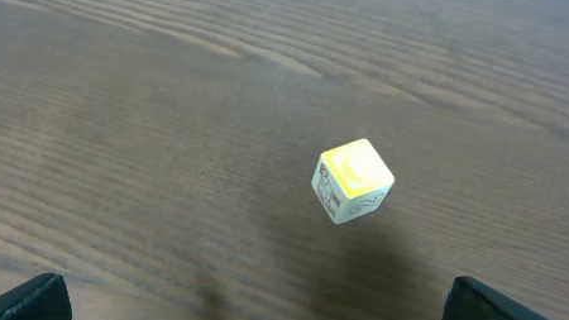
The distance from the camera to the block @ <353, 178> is 21 centimeters.
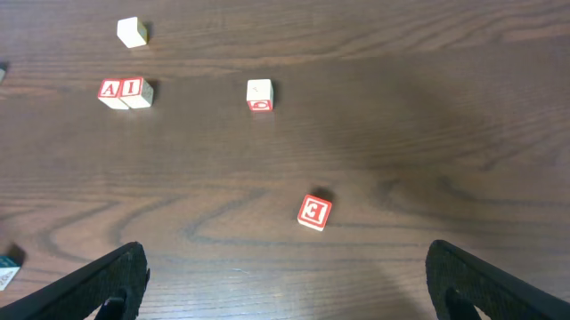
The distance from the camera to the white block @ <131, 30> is 43 centimeters.
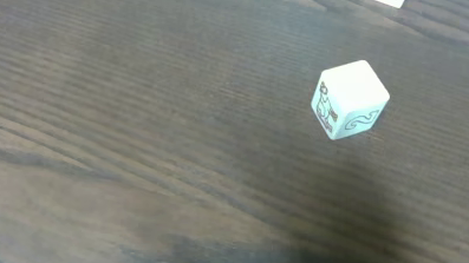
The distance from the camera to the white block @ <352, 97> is 21 centimeters.
